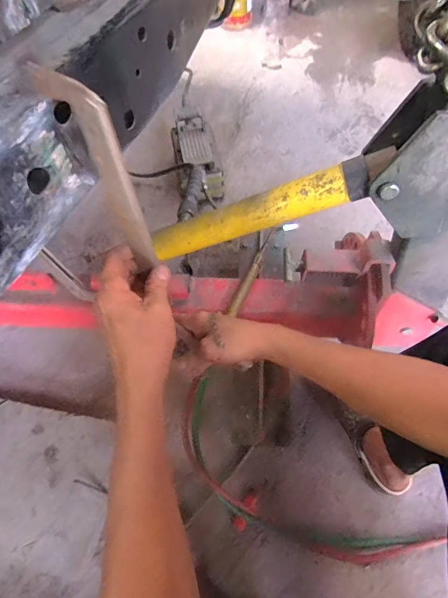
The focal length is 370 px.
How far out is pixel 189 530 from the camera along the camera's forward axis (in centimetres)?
71.3

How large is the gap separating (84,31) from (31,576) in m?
0.86

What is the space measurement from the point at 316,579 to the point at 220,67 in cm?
177.4

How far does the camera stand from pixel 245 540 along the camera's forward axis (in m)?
0.72

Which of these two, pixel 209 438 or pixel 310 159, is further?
pixel 310 159

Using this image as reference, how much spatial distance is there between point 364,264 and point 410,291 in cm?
11.6

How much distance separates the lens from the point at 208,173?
110.1cm

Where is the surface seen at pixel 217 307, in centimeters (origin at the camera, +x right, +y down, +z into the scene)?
(-1.3, 1.7, 78.4)

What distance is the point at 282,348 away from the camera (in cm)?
42.1

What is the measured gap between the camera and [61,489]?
2.460ft

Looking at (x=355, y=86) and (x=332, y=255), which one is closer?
(x=332, y=255)

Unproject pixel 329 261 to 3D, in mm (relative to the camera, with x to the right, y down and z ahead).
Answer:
(194, -70, 685)

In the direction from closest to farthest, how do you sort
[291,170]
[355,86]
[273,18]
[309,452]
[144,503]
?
[144,503], [309,452], [291,170], [355,86], [273,18]

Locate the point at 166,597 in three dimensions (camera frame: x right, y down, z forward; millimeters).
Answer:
(-43, 224, 280)

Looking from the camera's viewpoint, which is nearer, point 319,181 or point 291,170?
point 319,181

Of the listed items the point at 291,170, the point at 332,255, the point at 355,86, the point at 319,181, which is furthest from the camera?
the point at 355,86

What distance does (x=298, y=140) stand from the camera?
1338 millimetres

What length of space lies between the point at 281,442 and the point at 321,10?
6.646 ft

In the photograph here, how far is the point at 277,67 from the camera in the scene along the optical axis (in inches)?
62.84

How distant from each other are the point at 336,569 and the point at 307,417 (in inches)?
10.96

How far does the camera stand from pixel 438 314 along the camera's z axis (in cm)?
72.3

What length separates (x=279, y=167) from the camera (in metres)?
1.27

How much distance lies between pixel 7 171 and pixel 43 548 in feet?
2.36
